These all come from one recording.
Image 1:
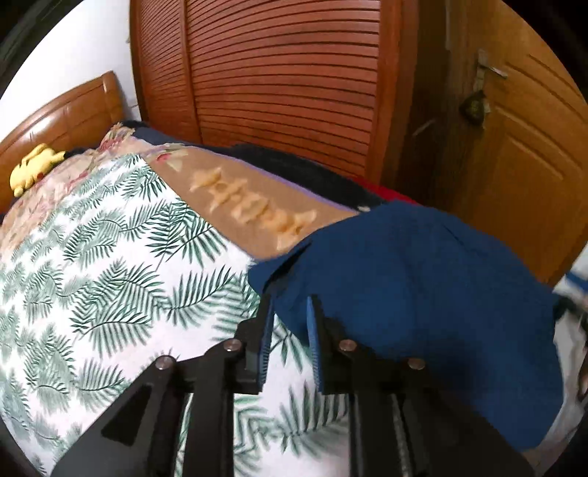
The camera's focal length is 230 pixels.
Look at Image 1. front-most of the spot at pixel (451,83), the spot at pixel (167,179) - the spot at pixel (167,179)
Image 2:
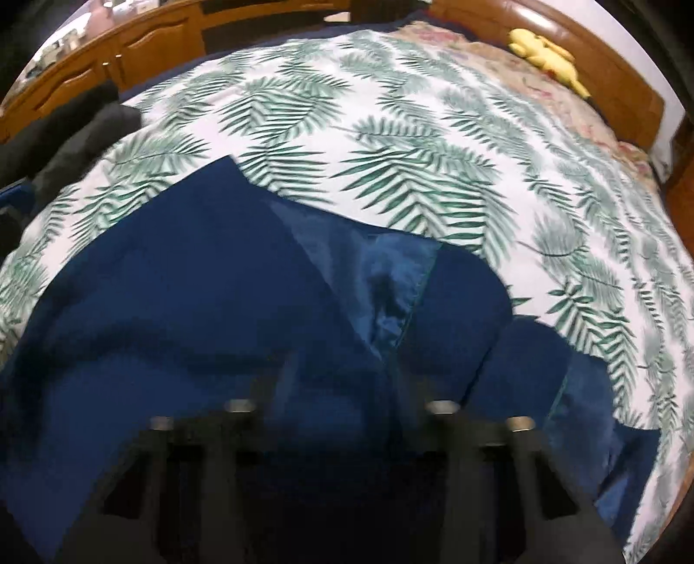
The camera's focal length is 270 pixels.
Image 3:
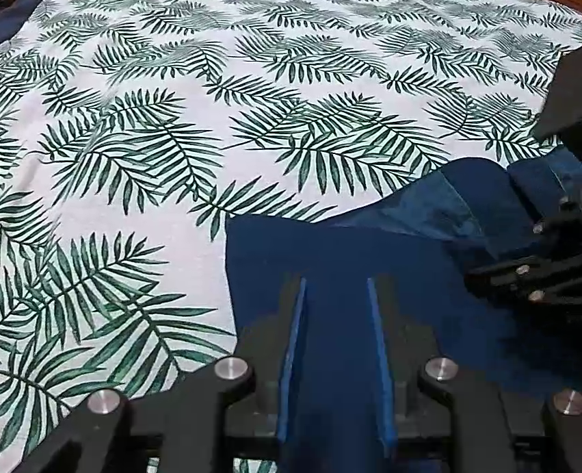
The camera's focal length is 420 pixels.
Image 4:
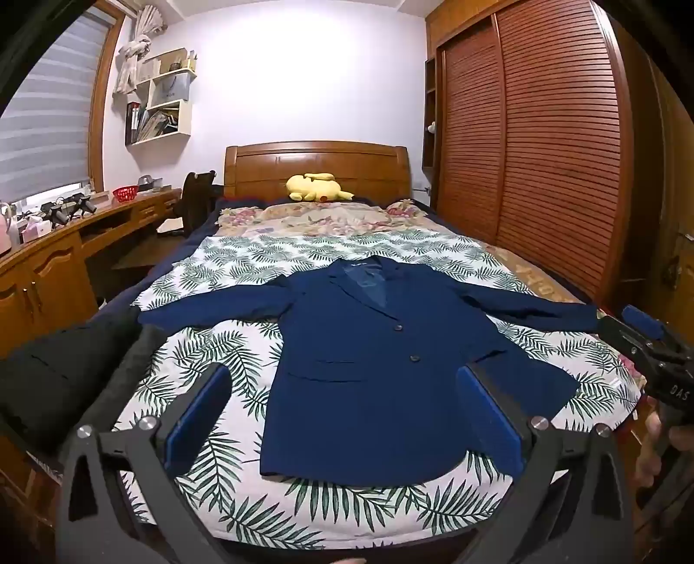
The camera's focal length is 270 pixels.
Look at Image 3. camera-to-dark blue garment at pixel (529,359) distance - 20.1 centimeters
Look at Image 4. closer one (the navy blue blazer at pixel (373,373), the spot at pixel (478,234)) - the navy blue blazer at pixel (373,373)
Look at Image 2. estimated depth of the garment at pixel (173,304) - 11.7 centimeters
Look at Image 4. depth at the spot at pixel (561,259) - 77.6 centimeters
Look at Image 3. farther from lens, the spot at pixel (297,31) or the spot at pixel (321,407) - the spot at pixel (297,31)
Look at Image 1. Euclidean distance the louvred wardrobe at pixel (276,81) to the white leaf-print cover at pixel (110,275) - 51.7 centimeters
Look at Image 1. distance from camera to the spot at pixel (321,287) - 18.9 centimeters
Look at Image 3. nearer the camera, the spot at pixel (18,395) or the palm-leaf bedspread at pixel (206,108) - the spot at pixel (18,395)
